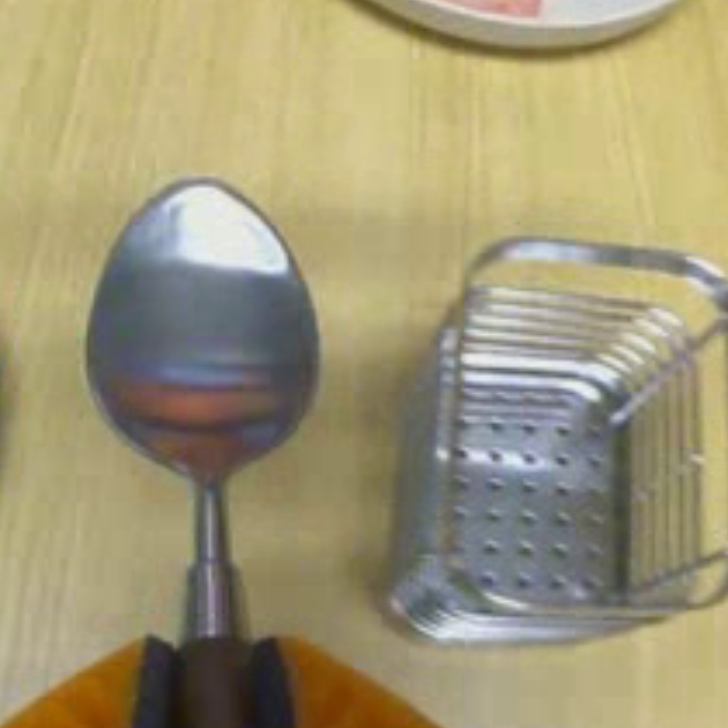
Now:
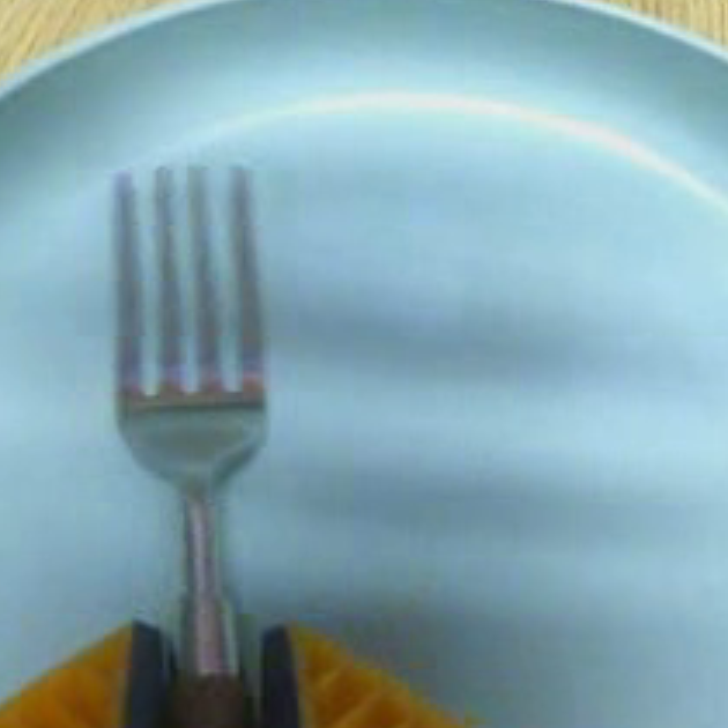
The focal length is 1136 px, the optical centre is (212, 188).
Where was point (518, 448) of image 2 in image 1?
out of view
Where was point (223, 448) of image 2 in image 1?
out of view
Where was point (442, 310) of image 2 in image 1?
out of view
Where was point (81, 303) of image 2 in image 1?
out of view
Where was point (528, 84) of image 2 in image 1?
out of view
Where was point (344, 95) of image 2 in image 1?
out of view
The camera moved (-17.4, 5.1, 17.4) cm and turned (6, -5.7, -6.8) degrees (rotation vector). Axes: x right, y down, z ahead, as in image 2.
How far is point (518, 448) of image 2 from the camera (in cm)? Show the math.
In image 1: out of view, so can't triangulate
Depth by eye ≈ 16.5 cm
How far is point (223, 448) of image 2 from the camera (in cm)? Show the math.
In image 1: out of view, so can't triangulate
Depth by eye ≈ 16.3 cm
